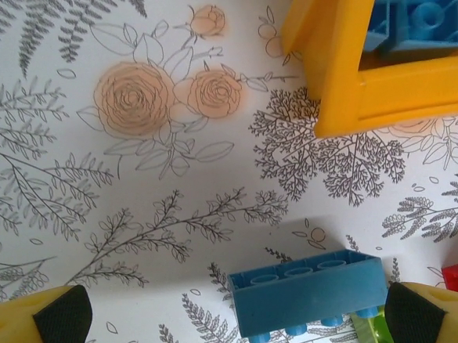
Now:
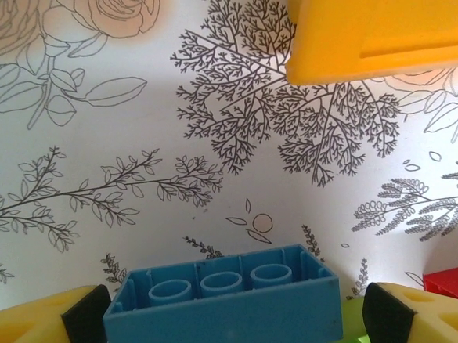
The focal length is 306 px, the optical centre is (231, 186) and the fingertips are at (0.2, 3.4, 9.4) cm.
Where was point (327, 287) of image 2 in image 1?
[373, 264]
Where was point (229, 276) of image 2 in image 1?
[303, 269]
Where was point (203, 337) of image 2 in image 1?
[298, 302]
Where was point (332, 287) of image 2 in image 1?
[377, 264]
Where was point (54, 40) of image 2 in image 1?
[175, 123]
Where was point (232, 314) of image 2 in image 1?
[315, 285]
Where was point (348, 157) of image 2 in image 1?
[372, 184]
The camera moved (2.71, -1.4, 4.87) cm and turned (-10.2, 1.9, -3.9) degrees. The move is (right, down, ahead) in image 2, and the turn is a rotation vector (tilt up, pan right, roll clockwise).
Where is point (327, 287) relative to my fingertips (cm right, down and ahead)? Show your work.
Same point in image 1: (373, 264)
Lens distortion: small
Corrected for the turn = (373, 264) rotated by (10.2, -1.9, 3.9) degrees = (353, 216)
Disparity in y = 216 - 287 = -71 px
Pixels from centre = 216 - 186 = 30 px
Depth = (focal length * move down - pixels from centre * move ahead) / disparity = (306 * (-1.4) - 30 * 4.87) / (-71) = (-428.4 - 146.1) / (-71) = -574.5 / (-71) = 8.1 cm
Right of the camera = (x - centre x) * depth / focal length = (327 - 231) * 8.1 / 306 = 2.5 cm
Down from the camera = (y - centre y) * depth / focal length = (287 - 186) * 8.1 / 306 = 2.7 cm
Offset = (right, down, depth) - fingertips = (2.5, 2.7, 8.1) - (0.2, 3.4, 9.4) = (2.3, -0.7, -1.3) cm
Is that point where the fingertips would close? maybe
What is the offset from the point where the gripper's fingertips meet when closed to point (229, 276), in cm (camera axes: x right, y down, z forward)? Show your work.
Same point in image 1: (303, 269)
Lens distortion: small
Corrected for the turn = (303, 269) rotated by (10.2, -1.9, 3.9) degrees = (286, 216)
Disparity in y = 216 - 276 = -60 px
Pixels from centre = 216 - 186 = 30 px
Depth = (focal length * move down - pixels from centre * move ahead) / disparity = (306 * (-1.4) - 30 * 4.87) / (-60) = (-428.4 - 146.1) / (-60) = -574.5 / (-60) = 9.6 cm
Right of the camera = (x - centre x) * depth / focal length = (229 - 231) * 9.6 / 306 = -0.1 cm
Down from the camera = (y - centre y) * depth / focal length = (276 - 186) * 9.6 / 306 = 2.8 cm
Offset = (right, down, depth) - fingertips = (-0.1, 2.8, 9.6) - (0.2, 3.4, 9.4) = (-0.3, -0.6, 0.2) cm
Is that point where the fingertips would close? yes
